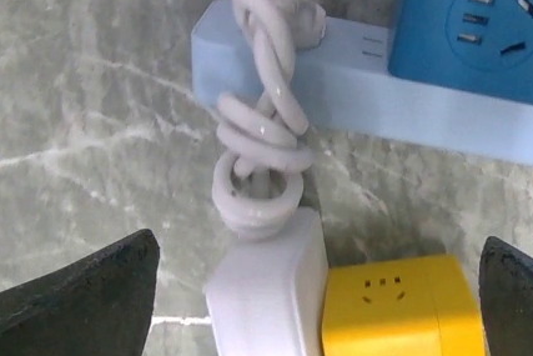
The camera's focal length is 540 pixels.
| the white plug seen at (x=266, y=284) sideways distance from gripper | 18 mm to the left |
| the white plug seen at (x=266, y=284) observed depth | 172 mm |
